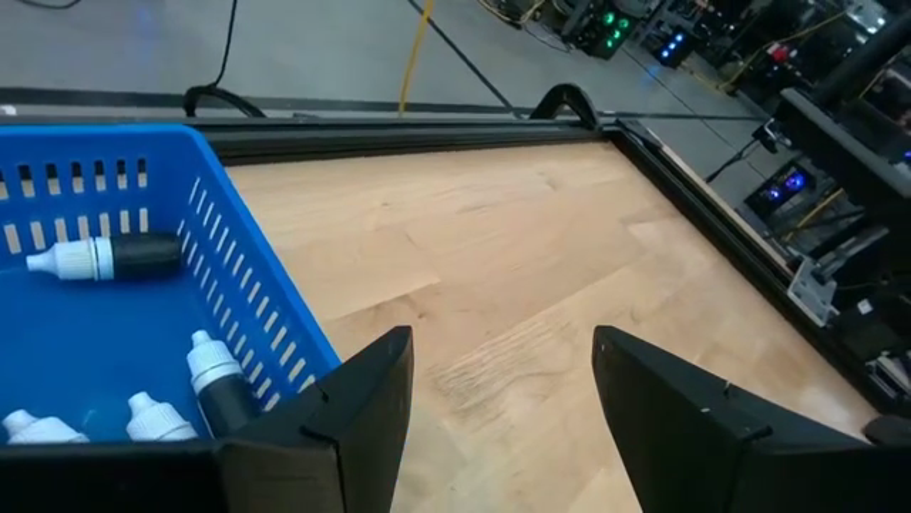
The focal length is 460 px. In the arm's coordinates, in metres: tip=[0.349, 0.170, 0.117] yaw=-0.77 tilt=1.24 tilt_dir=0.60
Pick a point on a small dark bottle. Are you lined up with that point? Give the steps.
Small dark bottle: pixel (229, 406)
Where the gripper would land, going straight down: (334, 508)
Offset right in the image ≈ -0.050 m
Offset up in the image ≈ 0.021 m
Image right, in the arm's axes = (cos(yaw), sin(yaw)) = (cos(-0.77), sin(-0.77)) = (0.718, -0.696)
Image up, in the arm's axes = (-sin(yaw), cos(yaw)) = (0.696, 0.718)
Move = offset right * image right + offset up * image up = -0.050 * (0.718, -0.696) + 0.021 * (0.696, 0.718) = (-0.021, 0.050) m
Goal = tip + move = (0.349, 0.170) + (-0.021, 0.050) = (0.328, 0.220) m
Length of the move = sqrt((-0.021)^2 + 0.050^2) = 0.054 m
Lined up (within 0.02 m)? 0.054 >= 0.02, so no
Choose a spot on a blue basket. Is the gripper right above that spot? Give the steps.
Blue basket: pixel (100, 180)
Where the gripper would land, going straight down: (334, 508)
Offset right in the image ≈ -0.127 m
Offset up in the image ≈ 0.085 m
Image right, in the arm's axes = (cos(yaw), sin(yaw)) = (cos(-0.77), sin(-0.77)) = (0.718, -0.696)
Image up, in the arm's axes = (-sin(yaw), cos(yaw)) = (0.696, 0.718)
Move = offset right * image right + offset up * image up = -0.127 * (0.718, -0.696) + 0.085 * (0.696, 0.718) = (-0.032, 0.149) m
Goal = tip + move = (0.349, 0.170) + (-0.032, 0.149) = (0.317, 0.319) m
Length of the move = sqrt((-0.032)^2 + 0.149^2) = 0.152 m
Lined up (within 0.02 m)? 0.152 >= 0.02, so no
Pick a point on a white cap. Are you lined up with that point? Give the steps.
White cap: pixel (157, 425)
Where the gripper would land, going straight down: (334, 508)
Offset right in the image ≈ -0.069 m
Offset up in the image ≈ 0.010 m
Image right, in the arm's axes = (cos(yaw), sin(yaw)) = (cos(-0.77), sin(-0.77)) = (0.718, -0.696)
Image up, in the arm's axes = (-sin(yaw), cos(yaw)) = (0.696, 0.718)
Move = offset right * image right + offset up * image up = -0.069 * (0.718, -0.696) + 0.010 * (0.696, 0.718) = (-0.043, 0.055) m
Goal = tip + move = (0.349, 0.170) + (-0.043, 0.055) = (0.306, 0.225) m
Length of the move = sqrt((-0.043)^2 + 0.055^2) = 0.070 m
Lined up (within 0.02 m)? 0.070 >= 0.02, so no
